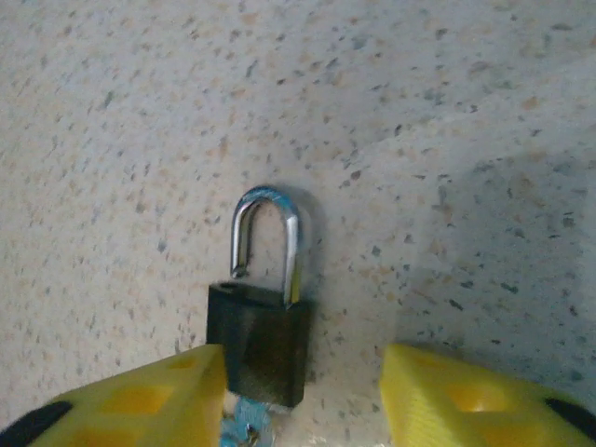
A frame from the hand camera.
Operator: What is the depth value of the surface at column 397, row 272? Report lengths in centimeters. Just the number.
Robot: 9.1
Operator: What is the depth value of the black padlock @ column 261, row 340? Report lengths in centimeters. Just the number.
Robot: 9.7
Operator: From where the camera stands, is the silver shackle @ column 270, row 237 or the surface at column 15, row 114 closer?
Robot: silver shackle @ column 270, row 237
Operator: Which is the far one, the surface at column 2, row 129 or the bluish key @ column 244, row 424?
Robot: surface at column 2, row 129
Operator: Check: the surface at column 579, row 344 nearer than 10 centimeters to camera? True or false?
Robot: True
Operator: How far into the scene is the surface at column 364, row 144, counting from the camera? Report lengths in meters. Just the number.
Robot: 0.093
